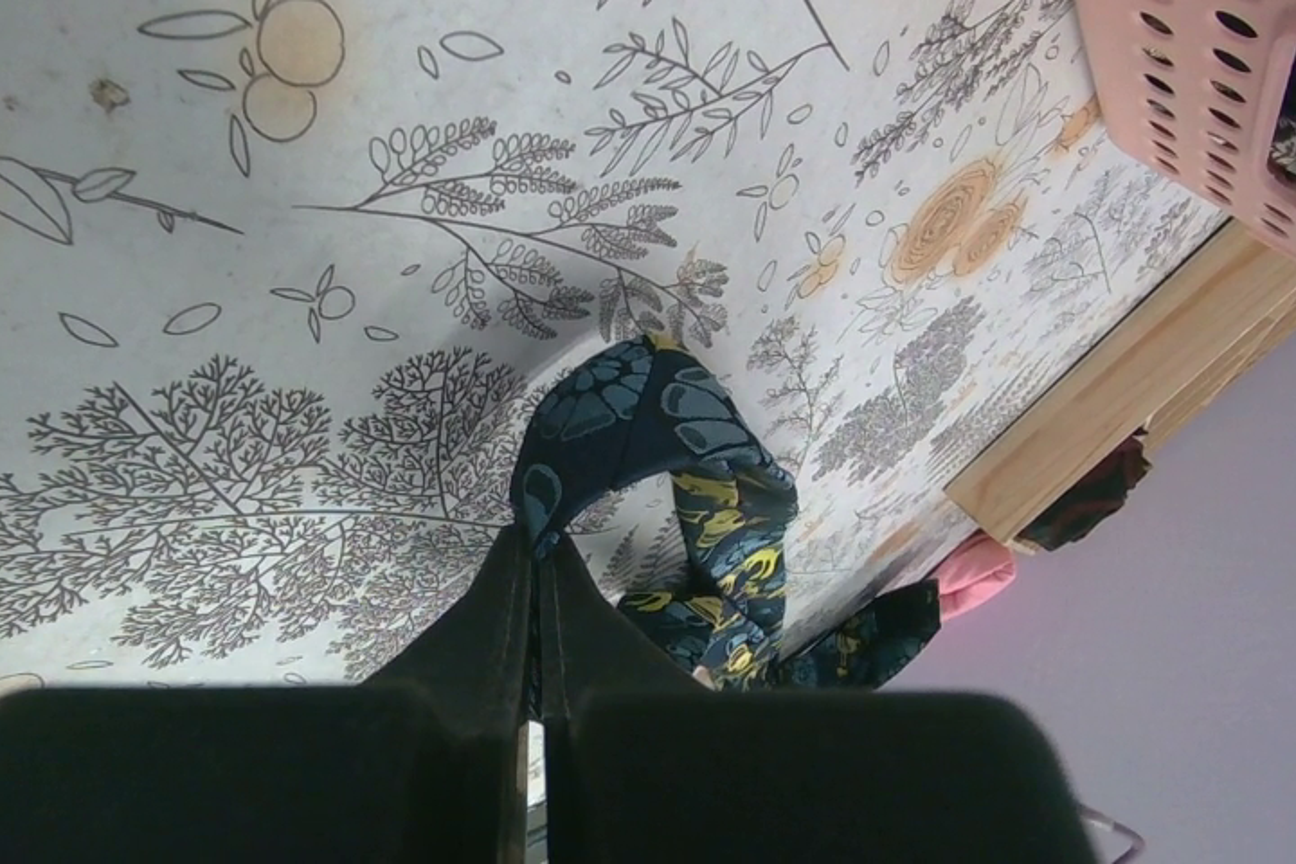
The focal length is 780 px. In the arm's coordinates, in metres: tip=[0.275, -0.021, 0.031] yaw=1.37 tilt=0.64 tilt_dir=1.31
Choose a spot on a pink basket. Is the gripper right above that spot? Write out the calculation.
Pink basket: pixel (1190, 58)
Spot straight below the gripper: (472, 458)
Offset right in the picture: about 0.149 m
Offset up in the picture: about 0.057 m
Picture right, in the arm's axes = (cos(yaw), sin(yaw)) = (cos(1.37), sin(1.37)) = (0.199, 0.980)
Picture up, in the arm's axes = (-sin(yaw), cos(yaw)) = (-0.980, 0.199)
Move = offset right * picture right + offset up * picture up = 0.149 * (0.199, 0.980) + 0.057 * (-0.980, 0.199) = (-0.026, 0.157) m
Target = tip + move = (0.275, -0.021) + (-0.026, 0.157) = (0.249, 0.136) m
Length of the move = sqrt((-0.026)^2 + 0.157^2) = 0.159 m
Lined up (within 0.02 m)? 0.159 >= 0.02, so no
